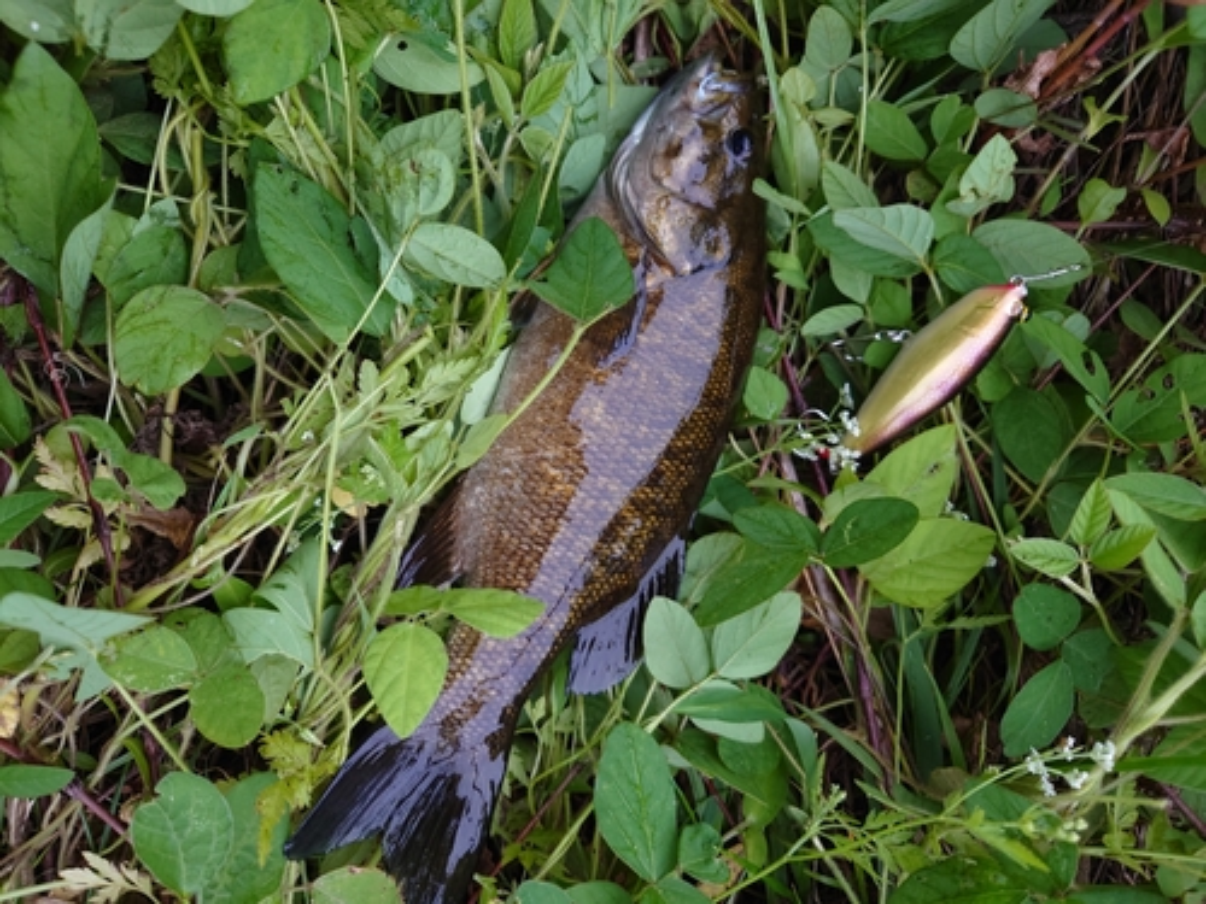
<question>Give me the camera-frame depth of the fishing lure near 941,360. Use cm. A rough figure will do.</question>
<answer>48 centimeters</answer>
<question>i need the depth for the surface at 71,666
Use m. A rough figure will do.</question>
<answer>0.41 meters</answer>
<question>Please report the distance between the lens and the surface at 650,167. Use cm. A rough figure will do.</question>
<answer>48 centimeters</answer>
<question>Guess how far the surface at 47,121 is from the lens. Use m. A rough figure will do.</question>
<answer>0.41 meters</answer>
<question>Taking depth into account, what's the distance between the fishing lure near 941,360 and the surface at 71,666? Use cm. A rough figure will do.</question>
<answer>28 centimeters</answer>
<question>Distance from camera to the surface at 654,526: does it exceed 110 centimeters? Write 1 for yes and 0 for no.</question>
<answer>0</answer>
